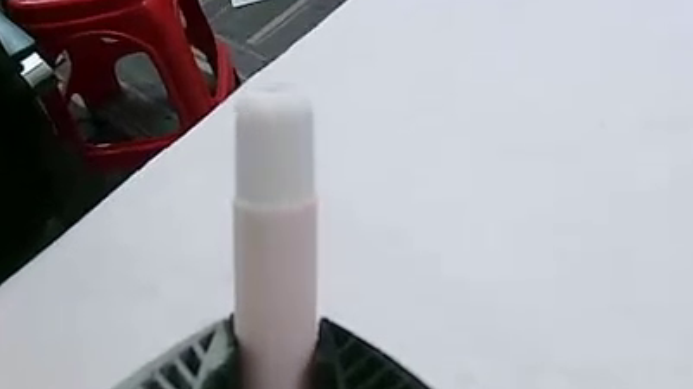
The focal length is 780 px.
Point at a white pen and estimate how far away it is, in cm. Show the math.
Location: (263, 277)
Edge pixels: (241, 349), (314, 348)
Size in pixels = √((314 − 241)² + (349 − 348)²) = 73 px
Real size ≈ 1.2 cm
Depth = focal length × real size ÷ size in pixels = 780 × 1.2 ÷ 73 = 12.8 cm
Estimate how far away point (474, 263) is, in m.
0.47
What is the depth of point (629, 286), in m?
0.44
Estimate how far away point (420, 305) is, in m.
0.46
